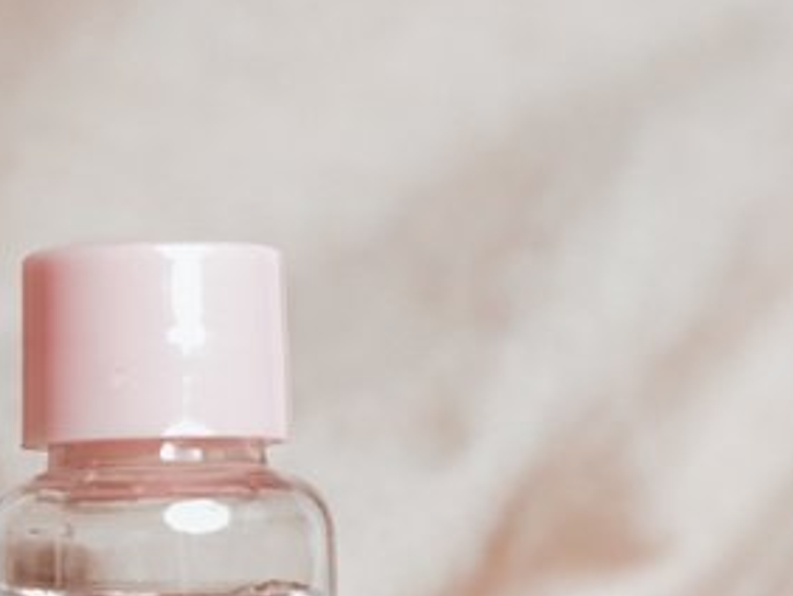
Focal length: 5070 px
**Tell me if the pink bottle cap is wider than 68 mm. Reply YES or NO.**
NO

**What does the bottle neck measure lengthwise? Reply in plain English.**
24 mm end to end.

